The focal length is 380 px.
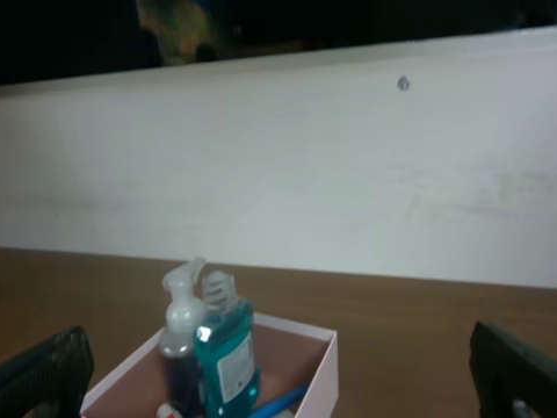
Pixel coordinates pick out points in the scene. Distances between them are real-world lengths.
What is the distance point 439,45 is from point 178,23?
1.465ft

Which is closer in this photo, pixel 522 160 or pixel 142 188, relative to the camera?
pixel 522 160

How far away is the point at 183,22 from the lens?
672 mm

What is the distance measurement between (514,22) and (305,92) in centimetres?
31.5

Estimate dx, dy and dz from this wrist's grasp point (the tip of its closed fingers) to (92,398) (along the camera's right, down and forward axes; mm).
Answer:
(-178, 148, 262)

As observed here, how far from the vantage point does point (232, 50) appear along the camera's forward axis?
26.19 inches

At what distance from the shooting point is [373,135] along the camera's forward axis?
24.57 inches

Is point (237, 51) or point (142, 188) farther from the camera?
point (142, 188)

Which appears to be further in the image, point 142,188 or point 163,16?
point 142,188

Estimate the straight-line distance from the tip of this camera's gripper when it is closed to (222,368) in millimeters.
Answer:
319

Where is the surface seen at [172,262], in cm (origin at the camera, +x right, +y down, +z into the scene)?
(-22.7, 11.5, 80.1)

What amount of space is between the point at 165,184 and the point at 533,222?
25.94 inches

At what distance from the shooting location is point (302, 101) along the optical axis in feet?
2.089

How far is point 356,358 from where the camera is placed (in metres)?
0.500

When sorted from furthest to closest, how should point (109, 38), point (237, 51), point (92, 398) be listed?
1. point (109, 38)
2. point (237, 51)
3. point (92, 398)

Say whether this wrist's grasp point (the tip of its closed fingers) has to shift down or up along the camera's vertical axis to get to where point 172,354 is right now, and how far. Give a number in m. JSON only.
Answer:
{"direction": "down", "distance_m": 0.120}

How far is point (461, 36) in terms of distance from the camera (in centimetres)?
56.1

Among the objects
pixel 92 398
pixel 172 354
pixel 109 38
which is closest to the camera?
pixel 92 398

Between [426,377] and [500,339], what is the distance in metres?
0.436

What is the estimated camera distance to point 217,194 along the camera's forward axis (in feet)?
2.421

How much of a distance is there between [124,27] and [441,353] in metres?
0.767

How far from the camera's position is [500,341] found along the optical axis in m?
0.083

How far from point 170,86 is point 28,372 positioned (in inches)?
27.09

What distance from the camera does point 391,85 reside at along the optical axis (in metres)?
0.592

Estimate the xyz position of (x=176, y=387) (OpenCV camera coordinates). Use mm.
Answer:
(-112, 197, 412)

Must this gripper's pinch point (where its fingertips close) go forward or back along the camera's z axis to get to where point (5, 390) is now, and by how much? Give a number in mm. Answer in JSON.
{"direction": "back", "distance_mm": 30}

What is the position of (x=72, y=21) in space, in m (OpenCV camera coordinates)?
(-0.409, -0.372, 0.732)
